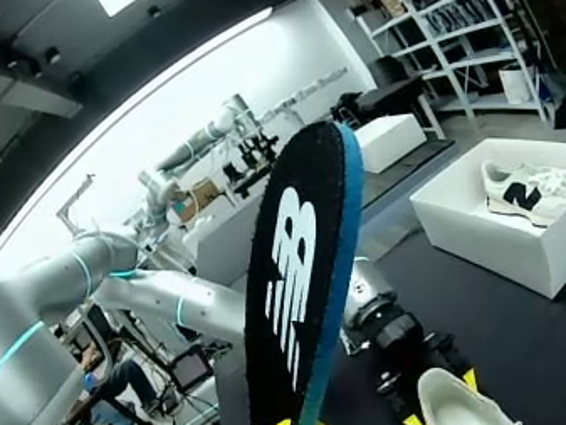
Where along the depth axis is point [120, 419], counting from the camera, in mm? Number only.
2057
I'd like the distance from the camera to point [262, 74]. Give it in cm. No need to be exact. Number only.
449
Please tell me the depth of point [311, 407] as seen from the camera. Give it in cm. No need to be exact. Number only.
9
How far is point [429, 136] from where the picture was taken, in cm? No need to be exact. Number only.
379
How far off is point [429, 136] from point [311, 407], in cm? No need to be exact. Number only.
416
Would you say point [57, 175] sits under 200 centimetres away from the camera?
No.
